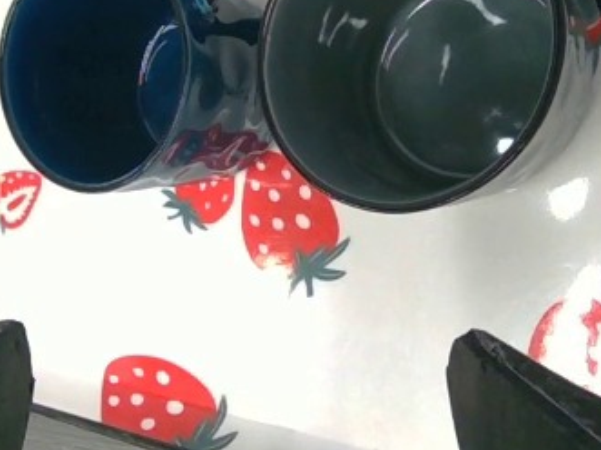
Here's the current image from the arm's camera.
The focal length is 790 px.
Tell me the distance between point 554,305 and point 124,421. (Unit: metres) 0.21 metres
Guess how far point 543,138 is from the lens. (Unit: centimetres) 22 centimetres
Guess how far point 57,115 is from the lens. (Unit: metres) 0.31 metres
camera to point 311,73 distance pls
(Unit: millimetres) 262 millimetres
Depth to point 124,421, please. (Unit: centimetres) 38 centimetres
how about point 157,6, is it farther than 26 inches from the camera No
